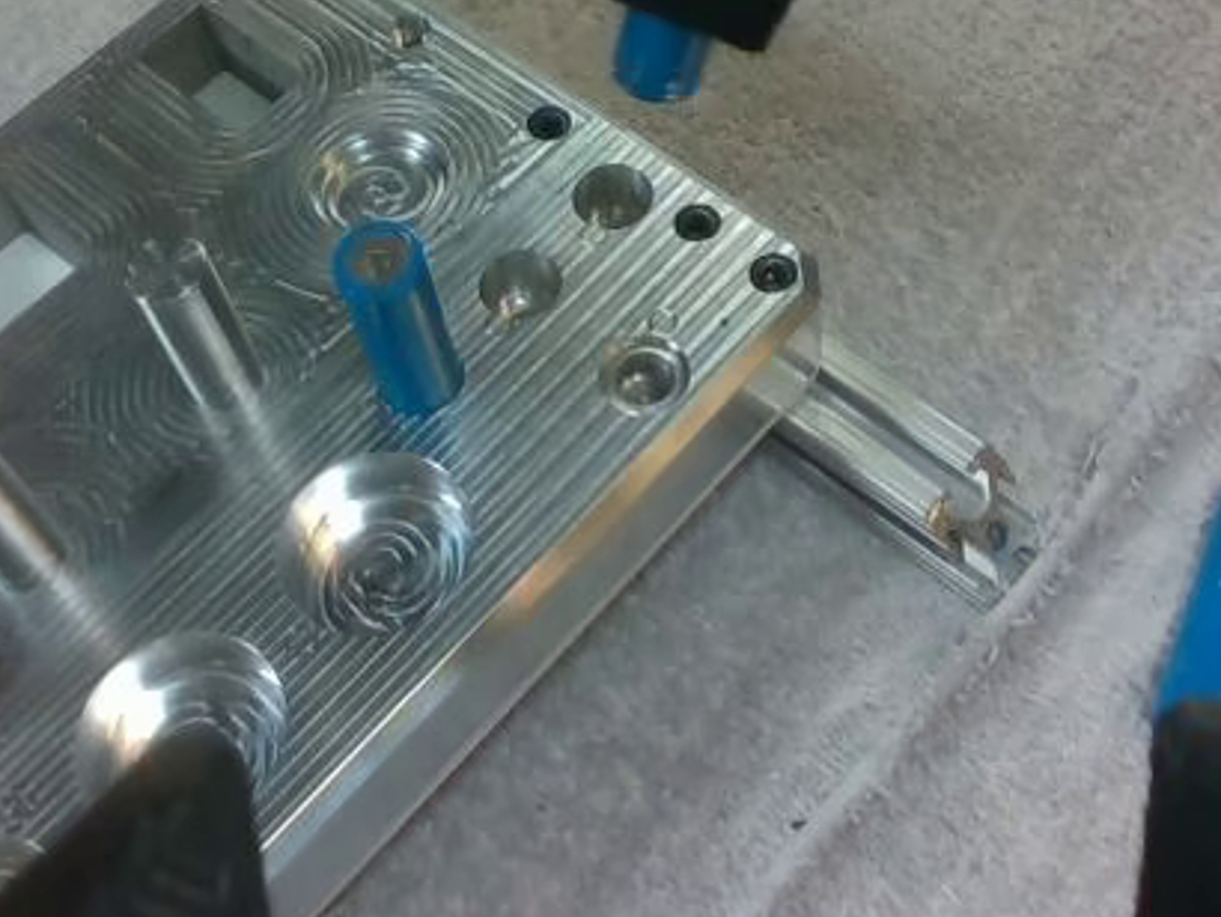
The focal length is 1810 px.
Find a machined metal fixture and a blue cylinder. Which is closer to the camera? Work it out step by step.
Machined metal fixture: pixel (272, 394), depth ≈ 39.2 cm
Blue cylinder: pixel (379, 263), depth ≈ 35.2 cm
Compare the depths: 35.2 < 39.2
Answer: blue cylinder
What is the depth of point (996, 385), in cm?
44.2
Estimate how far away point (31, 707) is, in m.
0.358
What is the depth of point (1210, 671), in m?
0.384
